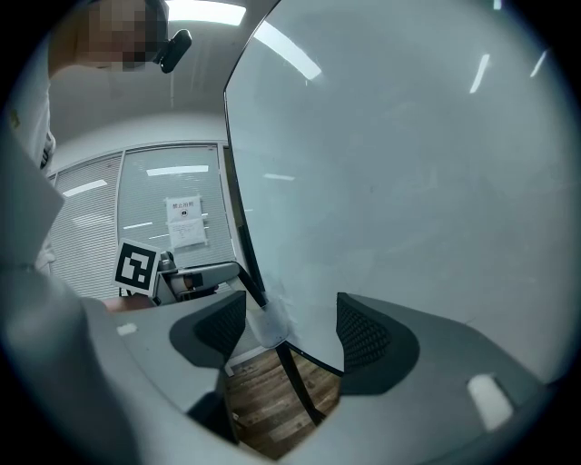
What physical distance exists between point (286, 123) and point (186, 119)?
2.003 metres

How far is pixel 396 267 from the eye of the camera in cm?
10.3

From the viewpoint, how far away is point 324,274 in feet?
0.555

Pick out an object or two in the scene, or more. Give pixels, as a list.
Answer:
- clear whiteboard box (268, 326)

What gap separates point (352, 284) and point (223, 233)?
1.314 m

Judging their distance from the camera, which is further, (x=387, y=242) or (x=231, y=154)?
(x=231, y=154)

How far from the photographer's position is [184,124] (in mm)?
1141

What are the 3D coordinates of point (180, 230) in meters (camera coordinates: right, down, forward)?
(-0.982, 0.000, 1.026)

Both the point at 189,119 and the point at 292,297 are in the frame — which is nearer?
the point at 292,297

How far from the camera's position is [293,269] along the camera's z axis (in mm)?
216

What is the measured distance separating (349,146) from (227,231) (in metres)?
1.339

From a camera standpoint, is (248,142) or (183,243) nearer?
(248,142)

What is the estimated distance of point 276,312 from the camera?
0.240 m

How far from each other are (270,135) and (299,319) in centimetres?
33.0

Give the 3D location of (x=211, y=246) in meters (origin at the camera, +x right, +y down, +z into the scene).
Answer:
(-0.729, 0.150, 1.162)

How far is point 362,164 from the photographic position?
0.110 metres

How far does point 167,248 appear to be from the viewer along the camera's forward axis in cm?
94.3

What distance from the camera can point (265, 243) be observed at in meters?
0.272
